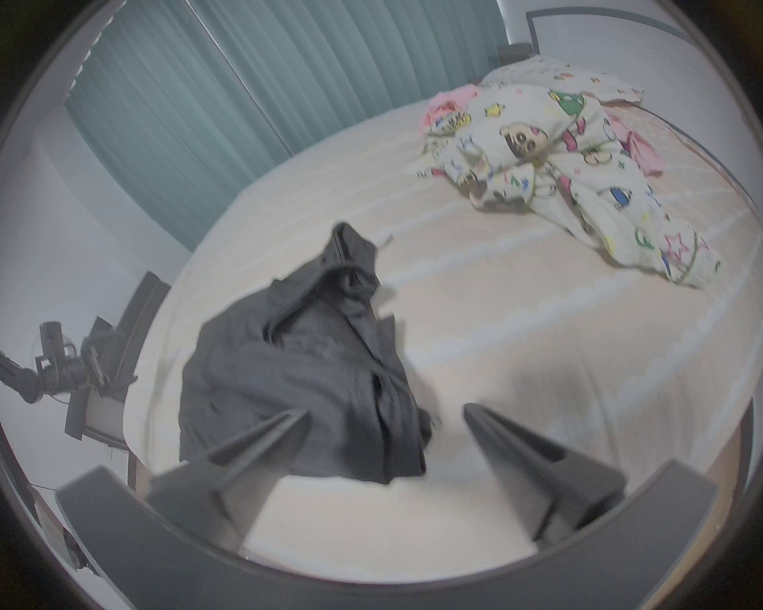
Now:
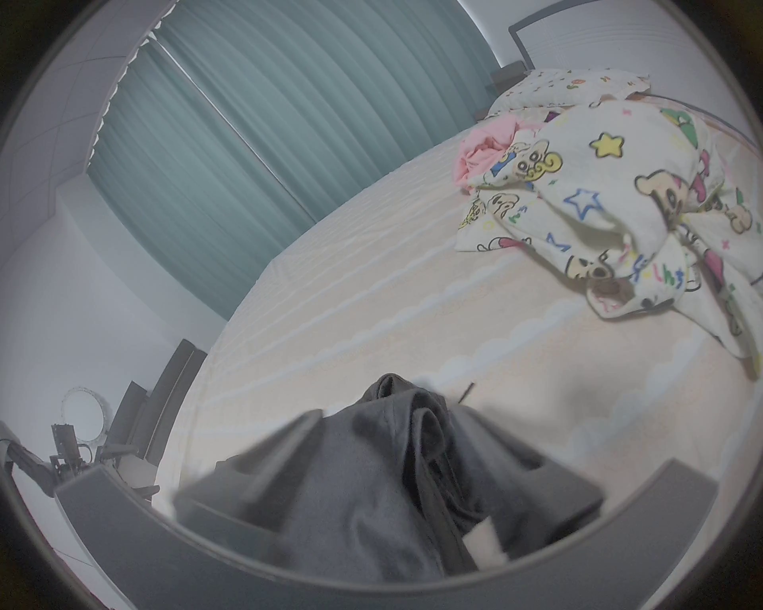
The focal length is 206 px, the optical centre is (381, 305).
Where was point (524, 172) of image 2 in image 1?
[451, 125]
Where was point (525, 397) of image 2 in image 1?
[419, 241]
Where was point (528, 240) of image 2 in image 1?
[443, 165]
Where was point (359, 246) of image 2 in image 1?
[334, 172]
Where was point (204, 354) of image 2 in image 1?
[168, 287]
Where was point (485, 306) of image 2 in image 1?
[410, 203]
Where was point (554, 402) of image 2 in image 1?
[435, 242]
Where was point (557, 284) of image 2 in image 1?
[457, 193]
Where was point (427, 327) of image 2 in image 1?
[372, 214]
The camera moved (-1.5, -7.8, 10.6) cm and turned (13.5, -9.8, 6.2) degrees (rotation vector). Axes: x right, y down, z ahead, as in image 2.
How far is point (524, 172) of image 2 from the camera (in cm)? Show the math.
Same point in image 1: (451, 125)
Lens distortion: too large to triangulate
Depth ≈ 13.3 cm
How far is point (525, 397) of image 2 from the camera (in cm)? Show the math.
Same point in image 1: (419, 241)
Lens distortion: too large to triangulate
Depth ≈ 10.1 cm
